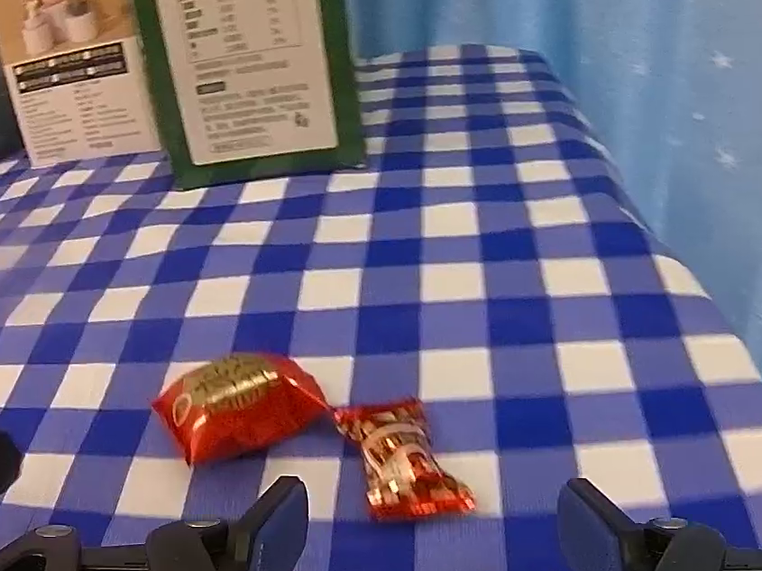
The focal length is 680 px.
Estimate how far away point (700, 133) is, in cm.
66.1
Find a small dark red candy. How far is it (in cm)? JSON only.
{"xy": [234, 404], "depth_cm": 22.8}
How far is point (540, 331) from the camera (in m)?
0.283
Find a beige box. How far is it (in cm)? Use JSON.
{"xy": [59, 1], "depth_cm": 40.0}
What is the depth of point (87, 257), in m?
0.355
